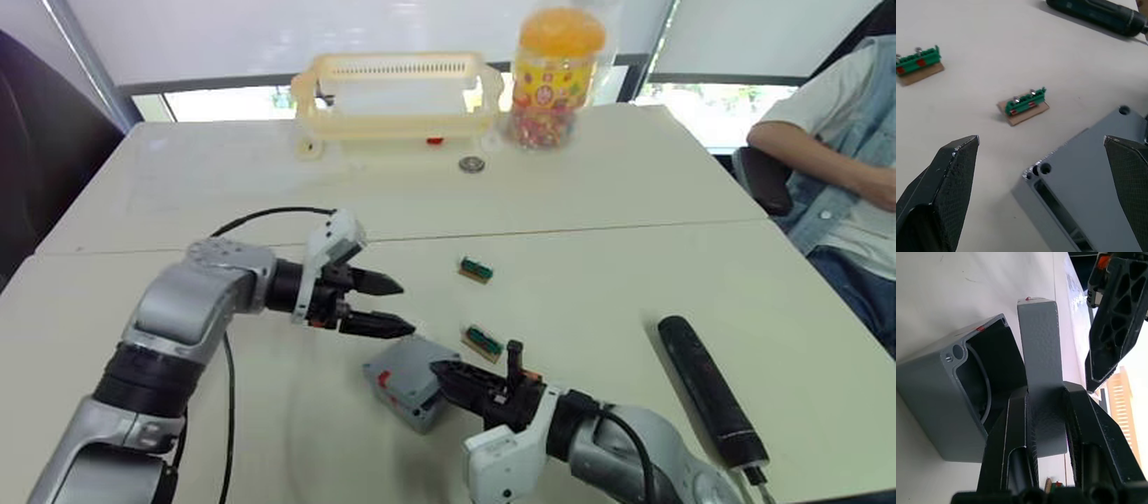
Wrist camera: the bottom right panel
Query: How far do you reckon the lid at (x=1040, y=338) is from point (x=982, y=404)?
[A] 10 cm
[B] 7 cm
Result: A
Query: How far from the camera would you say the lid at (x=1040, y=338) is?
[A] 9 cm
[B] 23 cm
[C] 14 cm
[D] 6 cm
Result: A
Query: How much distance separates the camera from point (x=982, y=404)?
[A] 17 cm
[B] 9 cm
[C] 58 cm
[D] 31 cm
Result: A
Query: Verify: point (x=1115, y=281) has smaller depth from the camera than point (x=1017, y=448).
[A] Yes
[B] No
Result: B
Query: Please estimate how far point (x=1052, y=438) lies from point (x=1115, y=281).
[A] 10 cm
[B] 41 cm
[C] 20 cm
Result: A
